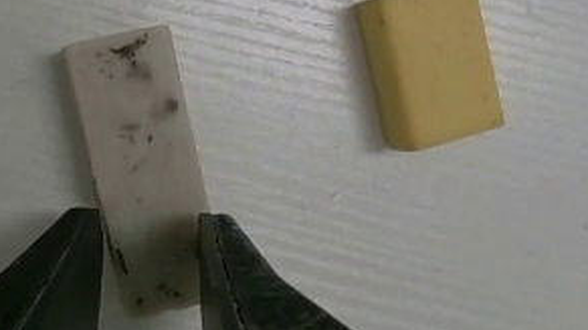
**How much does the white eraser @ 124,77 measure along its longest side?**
Somewhere around 2.1 inches.

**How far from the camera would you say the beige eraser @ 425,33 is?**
About 6.2 inches.

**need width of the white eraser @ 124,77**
About 0.8 inches.

